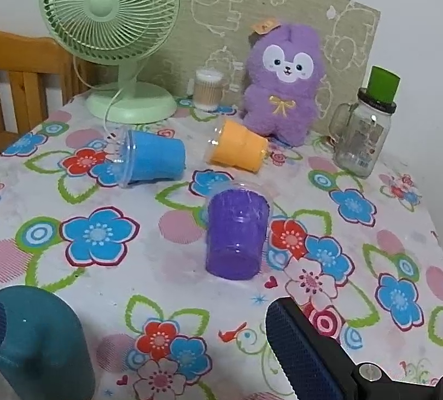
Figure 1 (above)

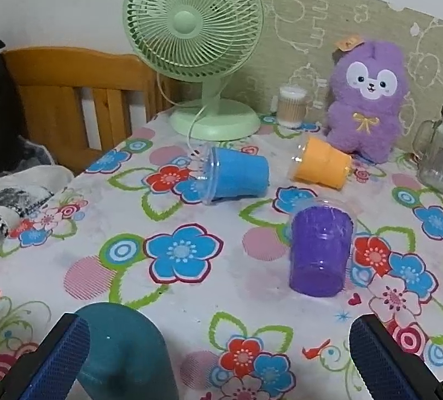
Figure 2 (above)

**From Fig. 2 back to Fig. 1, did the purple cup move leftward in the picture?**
yes

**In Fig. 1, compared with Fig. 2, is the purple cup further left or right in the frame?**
left

